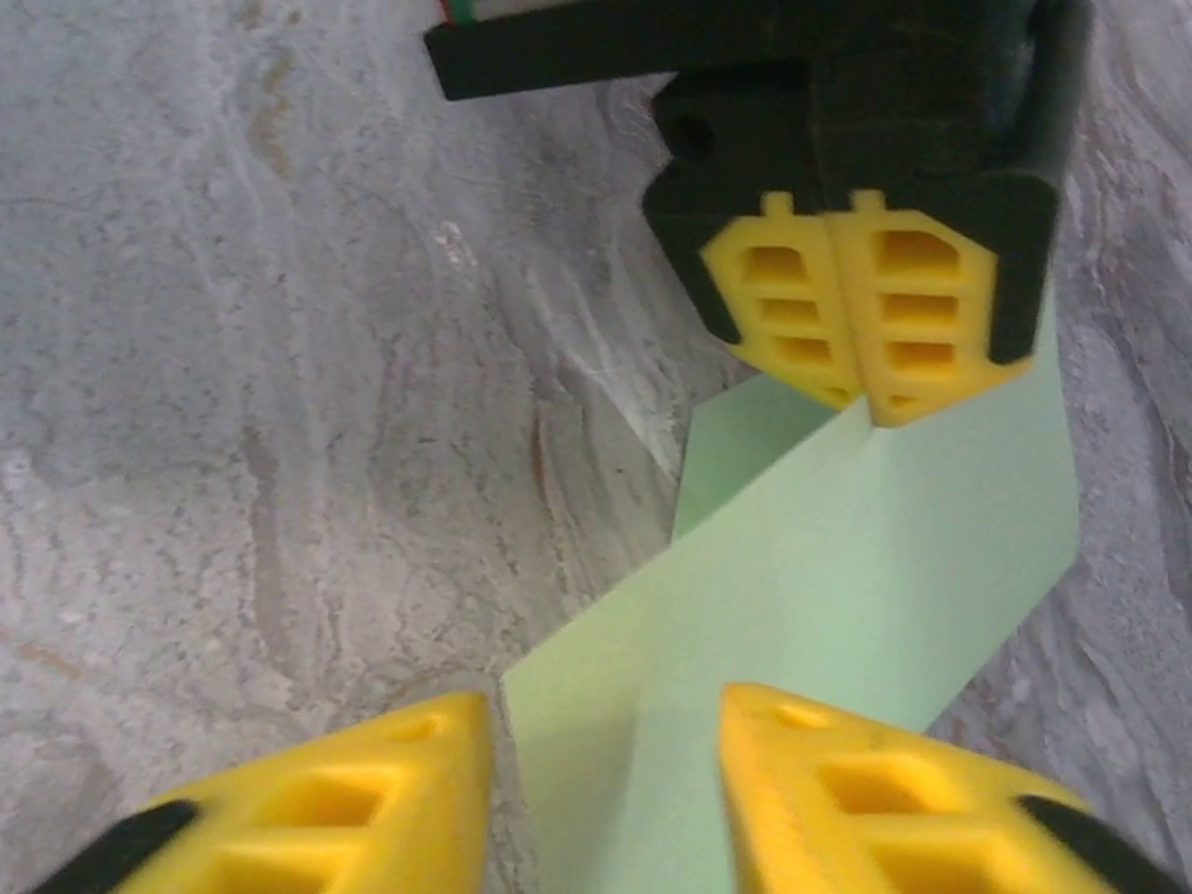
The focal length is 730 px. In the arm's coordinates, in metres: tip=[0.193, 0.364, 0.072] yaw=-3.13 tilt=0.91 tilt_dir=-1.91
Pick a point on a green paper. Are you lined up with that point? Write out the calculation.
Green paper: at (866, 572)
Where the gripper would land if it went straight down: (606, 723)
Gap right in the picture ≈ 0.061 m
Gap up in the picture ≈ 0.028 m
Picture right, in the arm's axes = (cos(yaw), sin(yaw)) = (cos(-3.13), sin(-3.13)) = (-1.000, -0.012)
Picture up, in the arm's axes = (-sin(yaw), cos(yaw)) = (0.012, -1.000)
Move = gap right · picture right + gap up · picture up = 0.061 · (-1.000, -0.012) + 0.028 · (0.012, -1.000) = (-0.061, -0.029) m
Goal = tip + move = (0.193, 0.364) + (-0.061, -0.029) = (0.132, 0.335) m
Length of the move = √((-0.061)² + (-0.029)²) = 0.068 m
Lined up (within 0.02 m)? 0.068 ≥ 0.02, so no
